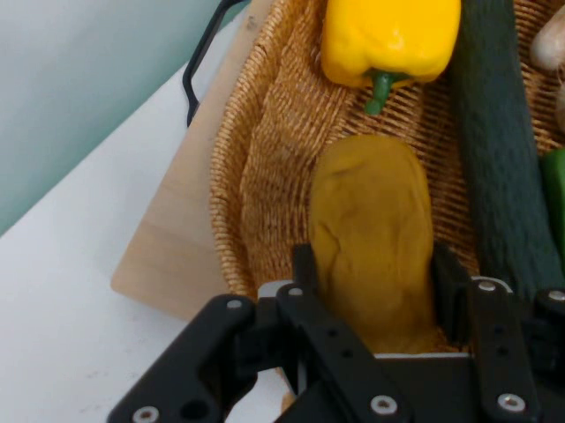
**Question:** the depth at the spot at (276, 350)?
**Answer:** around 141 mm

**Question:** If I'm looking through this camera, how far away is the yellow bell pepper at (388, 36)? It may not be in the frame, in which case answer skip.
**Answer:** around 273 mm

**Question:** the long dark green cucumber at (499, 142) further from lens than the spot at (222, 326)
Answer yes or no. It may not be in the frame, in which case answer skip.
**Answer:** yes

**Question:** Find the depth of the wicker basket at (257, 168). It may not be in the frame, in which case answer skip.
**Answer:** around 291 mm

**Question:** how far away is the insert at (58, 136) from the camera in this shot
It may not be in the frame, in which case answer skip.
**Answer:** skip

